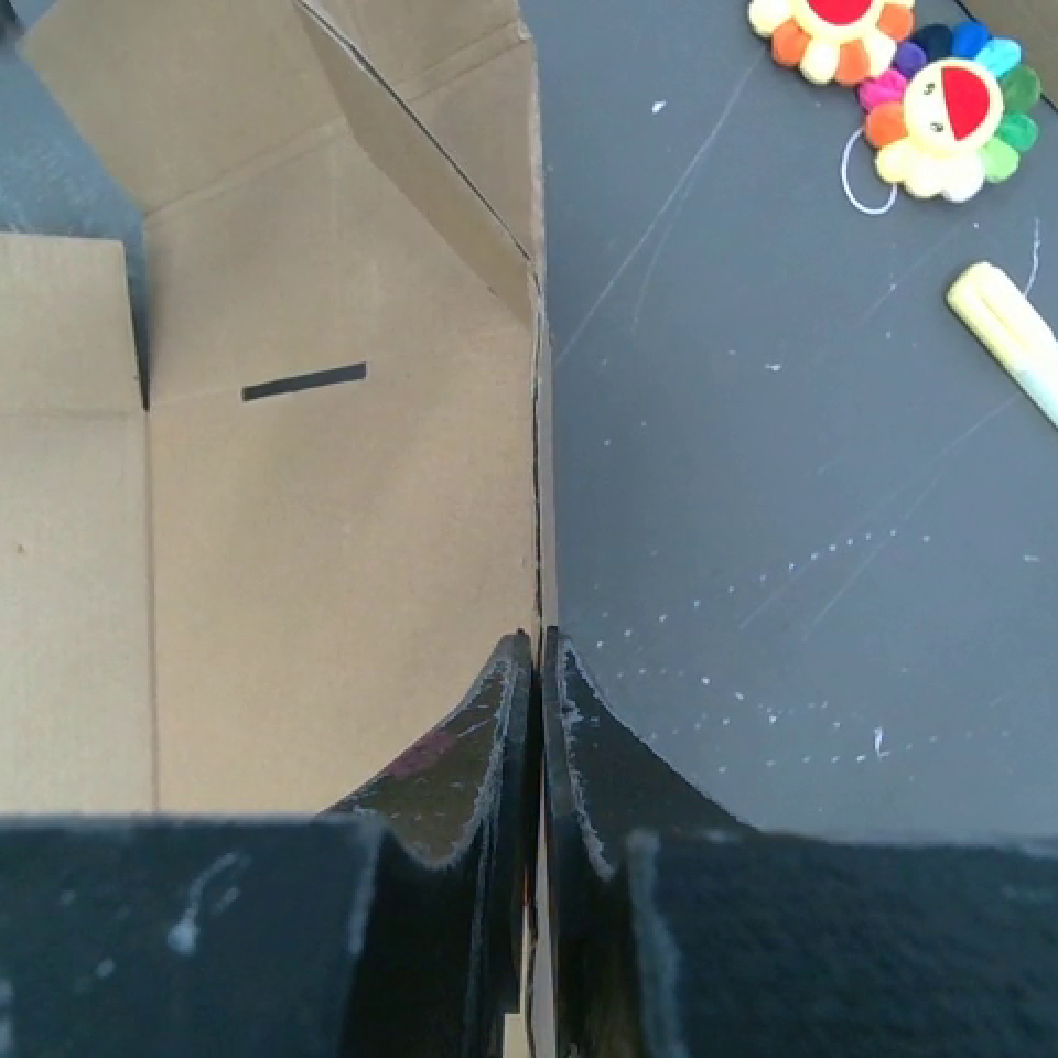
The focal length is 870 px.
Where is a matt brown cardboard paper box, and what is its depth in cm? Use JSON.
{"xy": [206, 600], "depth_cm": 25.7}
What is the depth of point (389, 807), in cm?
7.9
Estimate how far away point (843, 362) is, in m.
0.358
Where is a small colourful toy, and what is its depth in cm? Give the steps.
Position in the image: (951, 131)
Edges: (878, 149), (1030, 68)
Size in the image = √((1030 − 878)² + (149 − 68)²) = 172 px
Real size ≈ 6.9 cm
Distance from the camera = focal length × real size / size in the image = 870 × 6.9 / 172 = 34.9 cm
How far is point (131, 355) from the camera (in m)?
0.273
